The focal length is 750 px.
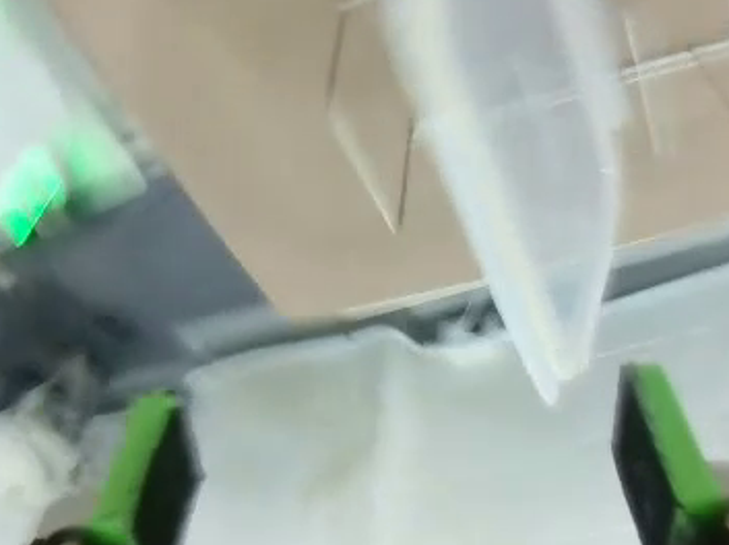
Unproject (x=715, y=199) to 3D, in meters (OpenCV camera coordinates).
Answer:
(0.193, -0.039, 0.382)

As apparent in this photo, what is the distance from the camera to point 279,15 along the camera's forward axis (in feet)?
1.131

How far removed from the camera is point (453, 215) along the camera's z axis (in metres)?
0.416

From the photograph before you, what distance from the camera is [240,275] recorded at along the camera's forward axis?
1.752 meters

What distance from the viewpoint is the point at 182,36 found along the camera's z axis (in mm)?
358

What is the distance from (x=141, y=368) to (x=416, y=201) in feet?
6.046

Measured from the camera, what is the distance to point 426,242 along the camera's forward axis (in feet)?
1.424

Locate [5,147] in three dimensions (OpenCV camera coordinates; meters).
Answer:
(-0.280, -0.093, 0.533)

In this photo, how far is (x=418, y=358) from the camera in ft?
5.645

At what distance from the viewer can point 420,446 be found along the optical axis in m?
1.617

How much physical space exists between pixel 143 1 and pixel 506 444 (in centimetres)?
137.9

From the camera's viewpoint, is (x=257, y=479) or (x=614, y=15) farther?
(x=257, y=479)

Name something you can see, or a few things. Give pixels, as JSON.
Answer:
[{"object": "lid", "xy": [517, 155]}]

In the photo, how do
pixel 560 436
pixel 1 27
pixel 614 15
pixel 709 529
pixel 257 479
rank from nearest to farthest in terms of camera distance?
pixel 709 529
pixel 614 15
pixel 1 27
pixel 560 436
pixel 257 479

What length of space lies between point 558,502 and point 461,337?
1.587 feet

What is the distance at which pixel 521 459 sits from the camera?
1.531 metres

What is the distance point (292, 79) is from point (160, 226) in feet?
4.567

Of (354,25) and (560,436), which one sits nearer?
(354,25)
